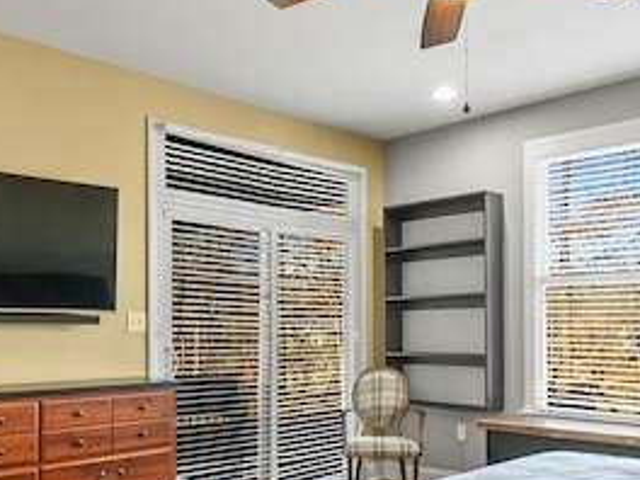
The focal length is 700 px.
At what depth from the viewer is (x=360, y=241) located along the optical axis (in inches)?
221

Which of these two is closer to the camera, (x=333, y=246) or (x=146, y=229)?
(x=146, y=229)

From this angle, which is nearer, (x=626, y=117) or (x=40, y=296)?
(x=40, y=296)

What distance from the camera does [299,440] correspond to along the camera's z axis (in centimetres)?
500

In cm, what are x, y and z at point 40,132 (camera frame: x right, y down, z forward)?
(-150, -56, 392)

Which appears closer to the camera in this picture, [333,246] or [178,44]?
[178,44]

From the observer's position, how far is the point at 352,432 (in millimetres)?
5286

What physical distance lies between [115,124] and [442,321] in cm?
268

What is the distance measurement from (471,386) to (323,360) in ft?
3.68

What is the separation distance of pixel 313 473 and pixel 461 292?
1746mm

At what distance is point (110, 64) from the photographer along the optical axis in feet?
13.9

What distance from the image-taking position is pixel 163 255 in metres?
4.33

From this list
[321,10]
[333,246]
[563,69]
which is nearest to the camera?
[321,10]

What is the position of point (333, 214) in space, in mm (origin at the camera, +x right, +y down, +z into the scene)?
(107, -172, 5476)

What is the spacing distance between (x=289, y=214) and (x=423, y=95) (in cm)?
123

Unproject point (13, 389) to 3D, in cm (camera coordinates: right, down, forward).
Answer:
(-144, 71, 325)

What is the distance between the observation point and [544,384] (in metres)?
4.67

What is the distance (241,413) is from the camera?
4654 mm

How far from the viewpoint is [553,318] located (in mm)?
4707

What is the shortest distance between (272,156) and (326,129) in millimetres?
609

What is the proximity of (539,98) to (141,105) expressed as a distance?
8.45ft

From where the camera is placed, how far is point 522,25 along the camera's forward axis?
3675 millimetres

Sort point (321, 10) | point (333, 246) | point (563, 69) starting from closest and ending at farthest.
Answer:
1. point (321, 10)
2. point (563, 69)
3. point (333, 246)
